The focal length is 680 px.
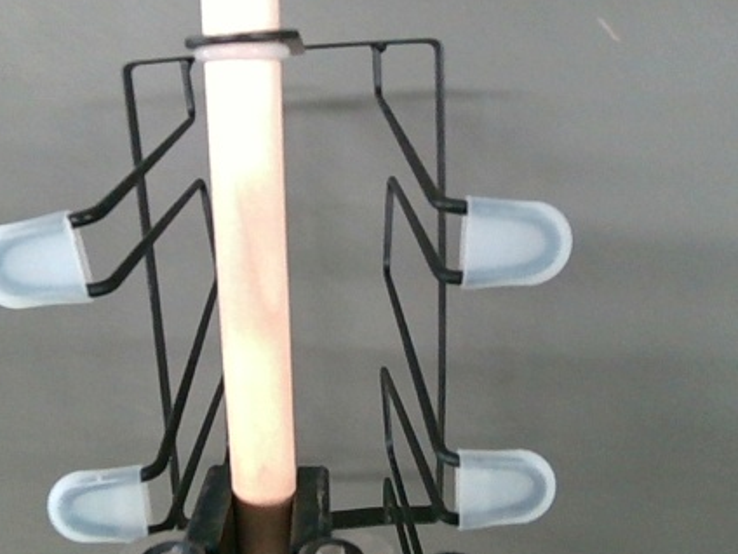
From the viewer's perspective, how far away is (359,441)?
1.437 feet

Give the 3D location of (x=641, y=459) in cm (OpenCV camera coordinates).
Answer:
(17.3, 11.6, 44.4)

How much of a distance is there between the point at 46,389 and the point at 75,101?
0.609ft

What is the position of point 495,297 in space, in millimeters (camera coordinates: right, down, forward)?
(75, 12, 415)

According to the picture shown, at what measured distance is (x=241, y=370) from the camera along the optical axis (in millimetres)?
131

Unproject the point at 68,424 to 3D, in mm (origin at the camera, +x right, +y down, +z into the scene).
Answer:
(-199, 97, 430)

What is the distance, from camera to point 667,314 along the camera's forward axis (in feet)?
1.38

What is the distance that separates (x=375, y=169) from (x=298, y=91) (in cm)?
6.2

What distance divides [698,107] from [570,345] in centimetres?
15.3

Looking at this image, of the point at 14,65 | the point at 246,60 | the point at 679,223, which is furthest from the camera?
the point at 679,223

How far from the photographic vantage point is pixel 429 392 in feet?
1.41

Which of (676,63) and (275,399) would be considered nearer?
(275,399)

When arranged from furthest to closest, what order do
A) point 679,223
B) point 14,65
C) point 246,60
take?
point 679,223
point 14,65
point 246,60

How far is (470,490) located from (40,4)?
353 mm

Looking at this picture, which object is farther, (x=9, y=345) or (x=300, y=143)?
(x=9, y=345)

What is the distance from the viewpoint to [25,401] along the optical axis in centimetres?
42.5

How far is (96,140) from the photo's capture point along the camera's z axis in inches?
15.13

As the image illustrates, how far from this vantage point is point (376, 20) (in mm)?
372

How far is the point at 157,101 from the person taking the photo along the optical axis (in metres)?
0.38

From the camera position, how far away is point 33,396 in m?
0.42

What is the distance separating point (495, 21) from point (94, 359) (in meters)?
0.31

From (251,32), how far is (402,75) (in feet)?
0.91

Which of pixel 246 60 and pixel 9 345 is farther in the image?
pixel 9 345
